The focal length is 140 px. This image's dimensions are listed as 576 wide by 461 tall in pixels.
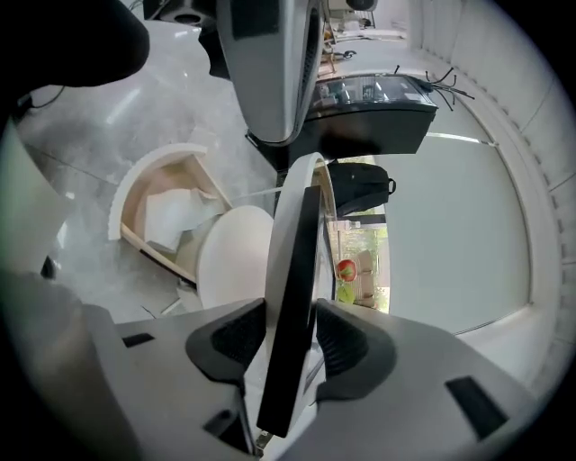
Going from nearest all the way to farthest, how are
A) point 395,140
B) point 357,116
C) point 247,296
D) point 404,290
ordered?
point 247,296, point 357,116, point 395,140, point 404,290

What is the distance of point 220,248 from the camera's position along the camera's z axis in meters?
0.33

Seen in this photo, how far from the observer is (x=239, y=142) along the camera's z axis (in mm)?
676

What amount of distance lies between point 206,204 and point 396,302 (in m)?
1.20

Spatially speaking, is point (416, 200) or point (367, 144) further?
point (416, 200)

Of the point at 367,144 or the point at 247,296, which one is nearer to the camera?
the point at 247,296

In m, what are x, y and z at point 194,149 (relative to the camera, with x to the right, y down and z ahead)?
(-0.237, -0.201, 0.266)

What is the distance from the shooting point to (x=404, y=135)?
0.58 m

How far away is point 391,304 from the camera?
760 mm

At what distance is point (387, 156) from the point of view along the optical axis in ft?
3.18

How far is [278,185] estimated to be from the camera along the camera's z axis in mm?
1070

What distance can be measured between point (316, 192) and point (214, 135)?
0.69m

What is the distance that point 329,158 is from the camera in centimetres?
90.4

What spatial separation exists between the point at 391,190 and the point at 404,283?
671 mm

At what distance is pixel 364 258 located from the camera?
2.553ft

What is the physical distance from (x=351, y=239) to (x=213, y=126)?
113.2 cm

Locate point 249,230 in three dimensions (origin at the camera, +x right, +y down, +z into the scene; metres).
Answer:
(-0.138, -0.005, 0.443)
